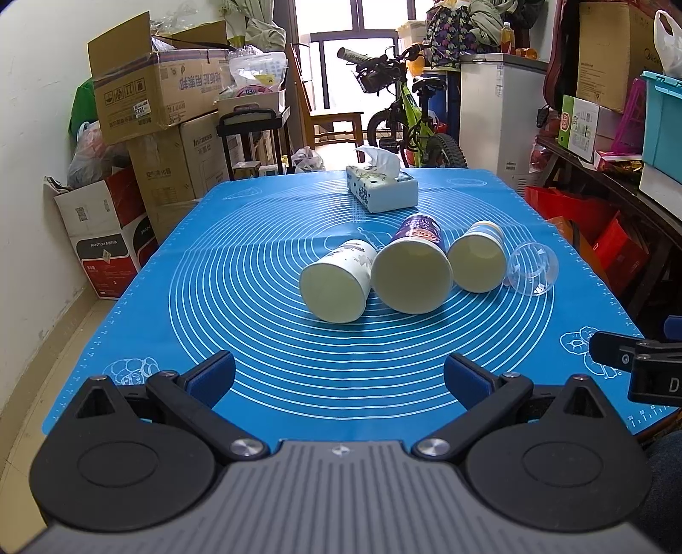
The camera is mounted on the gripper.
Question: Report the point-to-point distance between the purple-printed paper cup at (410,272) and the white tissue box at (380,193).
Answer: Close to 9.4 inches.

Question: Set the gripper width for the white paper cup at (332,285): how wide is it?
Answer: I'd say 2.6 inches.

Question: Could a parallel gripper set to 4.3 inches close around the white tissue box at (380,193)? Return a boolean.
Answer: true

